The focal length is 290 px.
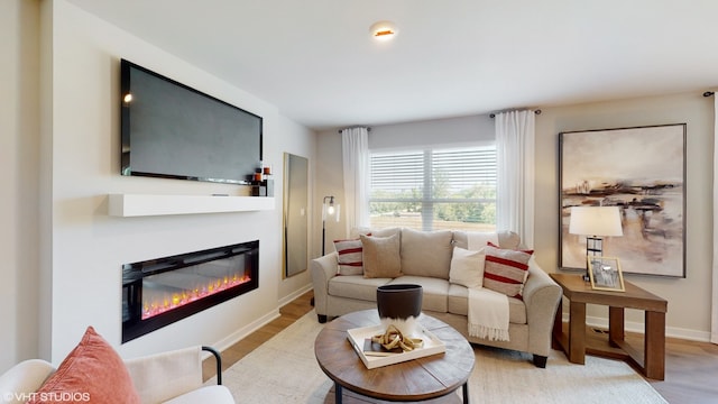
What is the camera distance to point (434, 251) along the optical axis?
124 inches

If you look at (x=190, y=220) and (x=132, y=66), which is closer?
(x=132, y=66)

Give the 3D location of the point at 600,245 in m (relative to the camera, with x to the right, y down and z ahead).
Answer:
(2.27, 0.40, 2.72)

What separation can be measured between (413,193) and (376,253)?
1.21 meters

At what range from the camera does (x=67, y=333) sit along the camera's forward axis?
5.23ft

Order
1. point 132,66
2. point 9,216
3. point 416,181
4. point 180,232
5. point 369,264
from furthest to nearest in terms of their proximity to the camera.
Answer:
point 416,181, point 369,264, point 180,232, point 132,66, point 9,216

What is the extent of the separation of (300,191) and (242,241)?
1310mm

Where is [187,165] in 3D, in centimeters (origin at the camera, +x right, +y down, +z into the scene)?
(-131, -28, 222)

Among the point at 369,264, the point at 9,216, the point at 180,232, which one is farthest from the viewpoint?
the point at 369,264

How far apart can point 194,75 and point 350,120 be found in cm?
192

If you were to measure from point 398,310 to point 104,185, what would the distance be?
1.89 meters

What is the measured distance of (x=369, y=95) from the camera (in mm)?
2928

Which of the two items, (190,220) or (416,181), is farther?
(416,181)

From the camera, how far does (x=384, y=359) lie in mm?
1464

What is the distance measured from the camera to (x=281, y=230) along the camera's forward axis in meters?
3.50

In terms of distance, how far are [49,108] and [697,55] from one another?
13.7 ft

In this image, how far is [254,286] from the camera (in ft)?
9.69

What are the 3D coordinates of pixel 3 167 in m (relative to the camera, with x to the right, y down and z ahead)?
(-1.78, -0.17, 1.46)

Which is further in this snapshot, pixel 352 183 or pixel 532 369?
pixel 352 183

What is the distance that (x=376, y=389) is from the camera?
1283mm

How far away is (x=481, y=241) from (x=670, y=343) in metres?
1.86

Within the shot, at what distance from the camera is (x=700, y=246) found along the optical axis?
277cm

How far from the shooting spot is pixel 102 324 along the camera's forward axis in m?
1.74
